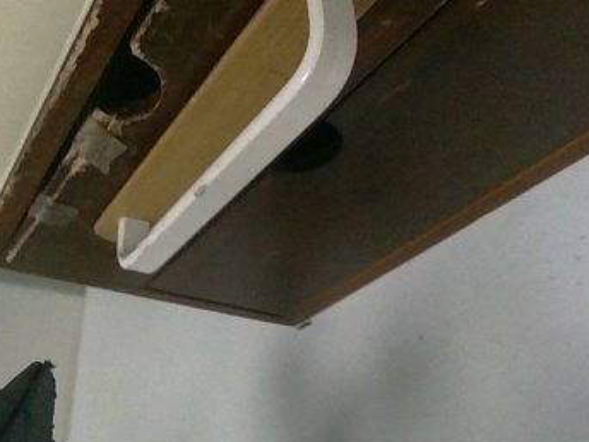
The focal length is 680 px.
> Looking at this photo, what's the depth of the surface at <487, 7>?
About 22.3 cm.
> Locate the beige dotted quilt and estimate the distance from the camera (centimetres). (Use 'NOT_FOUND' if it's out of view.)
NOT_FOUND
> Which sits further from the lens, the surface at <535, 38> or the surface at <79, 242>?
The surface at <79, 242>.
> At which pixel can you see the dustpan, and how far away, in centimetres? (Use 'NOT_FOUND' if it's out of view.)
NOT_FOUND
